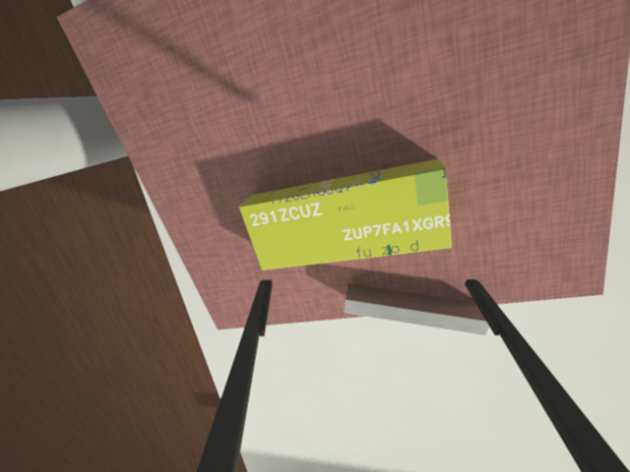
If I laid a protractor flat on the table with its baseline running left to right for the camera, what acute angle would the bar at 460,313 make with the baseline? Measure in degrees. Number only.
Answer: 2
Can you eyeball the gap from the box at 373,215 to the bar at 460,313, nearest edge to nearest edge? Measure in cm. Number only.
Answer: 4.2
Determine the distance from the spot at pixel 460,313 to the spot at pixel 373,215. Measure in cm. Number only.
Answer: 11.8
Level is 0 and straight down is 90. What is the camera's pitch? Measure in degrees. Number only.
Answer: 62
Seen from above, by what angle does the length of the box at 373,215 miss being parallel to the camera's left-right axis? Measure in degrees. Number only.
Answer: 14
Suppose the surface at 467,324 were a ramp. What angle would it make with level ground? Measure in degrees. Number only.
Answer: 2
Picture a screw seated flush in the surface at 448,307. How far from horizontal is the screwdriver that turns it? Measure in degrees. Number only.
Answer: 0
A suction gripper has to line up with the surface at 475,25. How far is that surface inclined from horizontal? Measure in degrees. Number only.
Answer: 0
